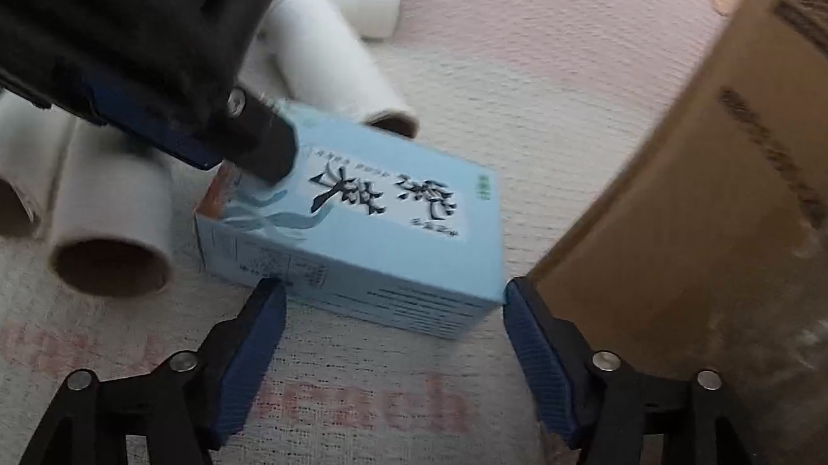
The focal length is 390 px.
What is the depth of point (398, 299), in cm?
12.0
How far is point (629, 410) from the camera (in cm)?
5.6
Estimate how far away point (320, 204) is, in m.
0.12
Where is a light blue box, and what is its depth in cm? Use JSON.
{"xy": [380, 227], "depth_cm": 11.9}
